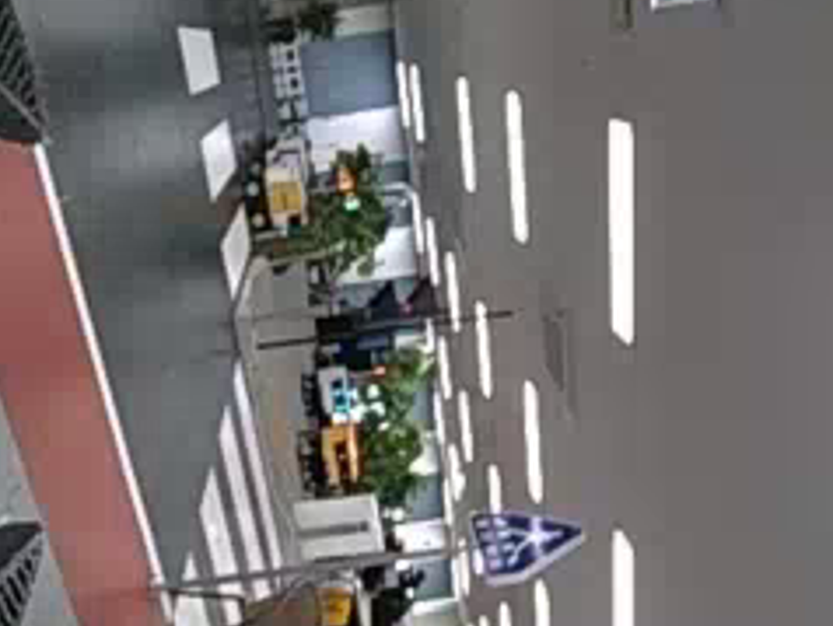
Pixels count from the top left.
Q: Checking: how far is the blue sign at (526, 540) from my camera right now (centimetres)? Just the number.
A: 342.9
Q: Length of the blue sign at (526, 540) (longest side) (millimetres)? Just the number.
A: 454
